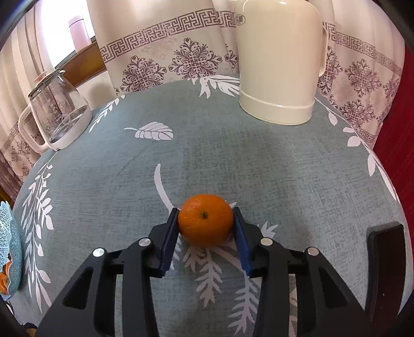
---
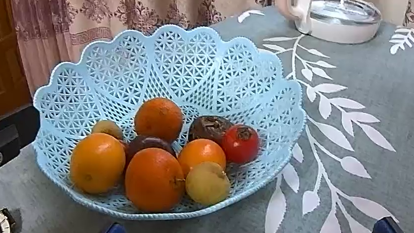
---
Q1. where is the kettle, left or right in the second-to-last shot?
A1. Right.

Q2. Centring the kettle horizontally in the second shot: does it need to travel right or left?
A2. Left.

